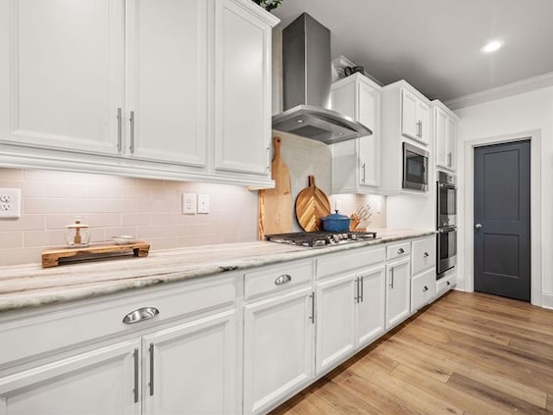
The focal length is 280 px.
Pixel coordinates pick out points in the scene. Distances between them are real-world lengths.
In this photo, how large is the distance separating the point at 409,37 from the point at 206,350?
2.94m

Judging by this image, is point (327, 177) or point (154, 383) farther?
point (327, 177)

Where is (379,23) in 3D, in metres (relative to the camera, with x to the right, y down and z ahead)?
(0.88, -1.56, 2.32)

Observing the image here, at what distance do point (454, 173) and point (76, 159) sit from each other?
4.20m

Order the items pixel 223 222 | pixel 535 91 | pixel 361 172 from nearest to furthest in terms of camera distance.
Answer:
pixel 223 222 < pixel 361 172 < pixel 535 91

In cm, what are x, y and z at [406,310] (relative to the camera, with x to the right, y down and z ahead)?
(122, 96, 256)

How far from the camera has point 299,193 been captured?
2.48 metres

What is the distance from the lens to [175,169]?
1.45 meters

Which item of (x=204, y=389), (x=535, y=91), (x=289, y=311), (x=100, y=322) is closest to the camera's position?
(x=100, y=322)

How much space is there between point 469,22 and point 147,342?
3176 mm

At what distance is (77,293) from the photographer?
2.92 feet

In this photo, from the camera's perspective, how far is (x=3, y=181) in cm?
125

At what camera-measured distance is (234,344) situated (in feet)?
4.27

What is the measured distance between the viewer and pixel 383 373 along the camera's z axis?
1.91 m

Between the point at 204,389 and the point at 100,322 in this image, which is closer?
the point at 100,322

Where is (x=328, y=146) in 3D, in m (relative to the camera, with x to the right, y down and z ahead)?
(0.54, -0.61, 2.79)

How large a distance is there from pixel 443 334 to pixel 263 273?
2.09 meters

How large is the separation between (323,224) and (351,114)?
108cm

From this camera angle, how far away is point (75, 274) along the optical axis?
3.48ft

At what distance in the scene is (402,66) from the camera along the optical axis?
3.00 m

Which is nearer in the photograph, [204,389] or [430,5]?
[204,389]

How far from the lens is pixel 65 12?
1146mm

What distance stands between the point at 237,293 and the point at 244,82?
121 centimetres
